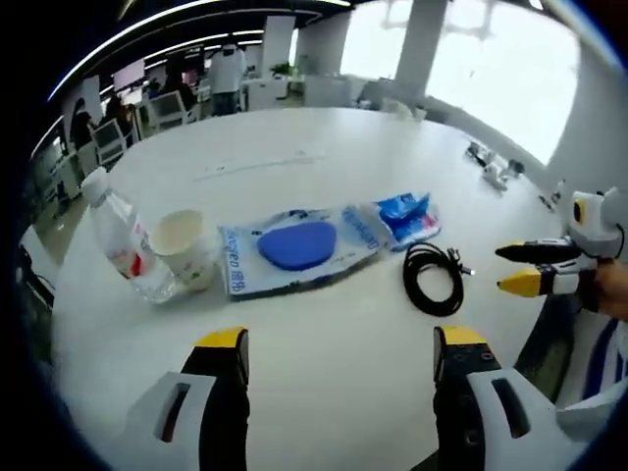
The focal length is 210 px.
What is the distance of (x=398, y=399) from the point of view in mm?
165

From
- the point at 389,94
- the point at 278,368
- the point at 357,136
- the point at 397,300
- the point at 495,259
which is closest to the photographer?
the point at 278,368

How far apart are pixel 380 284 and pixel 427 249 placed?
0.347ft

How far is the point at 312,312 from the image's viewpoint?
0.224 m

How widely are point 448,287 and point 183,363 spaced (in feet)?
1.185

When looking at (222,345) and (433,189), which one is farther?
(433,189)

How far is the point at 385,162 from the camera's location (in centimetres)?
51.5

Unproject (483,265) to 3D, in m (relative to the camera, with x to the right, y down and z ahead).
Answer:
(0.275, 0.042, 0.312)

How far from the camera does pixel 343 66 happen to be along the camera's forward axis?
9.942ft

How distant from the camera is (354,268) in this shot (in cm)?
27.4

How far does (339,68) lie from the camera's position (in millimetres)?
3155

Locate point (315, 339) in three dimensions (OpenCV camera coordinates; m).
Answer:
(-0.020, 0.102, 0.204)

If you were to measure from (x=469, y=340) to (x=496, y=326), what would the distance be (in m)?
0.247

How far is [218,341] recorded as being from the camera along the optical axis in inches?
3.25

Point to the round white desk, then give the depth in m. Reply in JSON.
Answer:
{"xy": [324, 373], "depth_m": 0.180}

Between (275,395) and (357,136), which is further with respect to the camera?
(357,136)

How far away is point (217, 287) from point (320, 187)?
0.259 meters

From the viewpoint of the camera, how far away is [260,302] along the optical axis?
22.2cm
